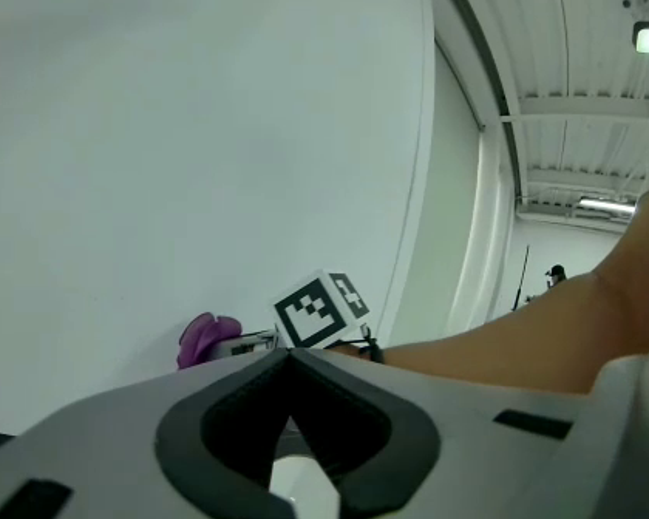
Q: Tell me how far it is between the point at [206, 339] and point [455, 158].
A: 178.1 centimeters
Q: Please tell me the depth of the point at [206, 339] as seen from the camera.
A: 24.4 centimeters
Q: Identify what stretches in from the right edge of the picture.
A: It is a person's bare arm.
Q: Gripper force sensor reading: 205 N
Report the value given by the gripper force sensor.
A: The gripper force sensor reads 205 N.
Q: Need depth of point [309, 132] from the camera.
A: 38.7 centimeters
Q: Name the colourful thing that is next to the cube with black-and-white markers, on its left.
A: A purple, rounded object
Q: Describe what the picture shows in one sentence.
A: A wrist or gripper camera looks past dark gripper jaws at a white surface, with a bare arm, a cube bearing black-and-white square markers and a purple object in view, and a white ceiling at the upper right.
